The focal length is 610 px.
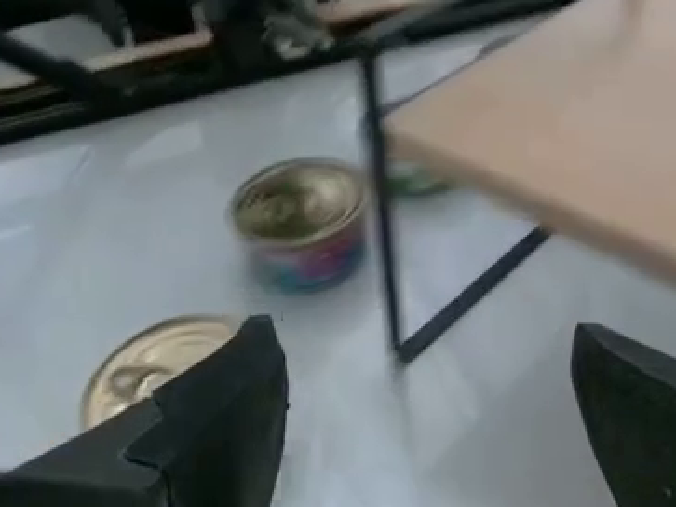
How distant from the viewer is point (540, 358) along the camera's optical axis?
321mm

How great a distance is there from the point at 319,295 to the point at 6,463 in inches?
7.45

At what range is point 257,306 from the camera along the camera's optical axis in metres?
0.382

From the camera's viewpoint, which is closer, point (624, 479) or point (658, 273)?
point (624, 479)

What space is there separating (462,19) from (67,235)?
448 mm

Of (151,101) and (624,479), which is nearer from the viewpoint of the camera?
(624,479)

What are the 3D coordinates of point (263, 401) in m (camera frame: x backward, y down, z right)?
(-0.090, 0.022, -0.011)

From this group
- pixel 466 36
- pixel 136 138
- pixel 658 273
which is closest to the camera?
pixel 658 273

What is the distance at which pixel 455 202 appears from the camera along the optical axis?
43.4 centimetres

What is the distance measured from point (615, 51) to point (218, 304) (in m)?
0.267

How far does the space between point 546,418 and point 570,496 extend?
41 millimetres

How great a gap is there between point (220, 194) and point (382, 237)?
0.245 meters

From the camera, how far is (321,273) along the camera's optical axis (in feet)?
1.226

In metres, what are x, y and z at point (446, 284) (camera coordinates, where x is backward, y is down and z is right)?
(-0.373, 0.019, 0.068)

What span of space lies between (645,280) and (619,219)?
20.6 cm

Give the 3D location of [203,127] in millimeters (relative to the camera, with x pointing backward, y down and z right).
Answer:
(-569, -118, -124)

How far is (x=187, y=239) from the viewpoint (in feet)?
1.459

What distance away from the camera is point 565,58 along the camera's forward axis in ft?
0.822

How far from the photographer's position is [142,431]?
0.221ft

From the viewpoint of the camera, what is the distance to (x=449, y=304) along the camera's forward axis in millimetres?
354

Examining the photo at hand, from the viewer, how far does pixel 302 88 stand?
604 mm

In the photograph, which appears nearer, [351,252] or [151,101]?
[351,252]

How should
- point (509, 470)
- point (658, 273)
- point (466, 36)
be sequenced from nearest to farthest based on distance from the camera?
point (658, 273), point (509, 470), point (466, 36)
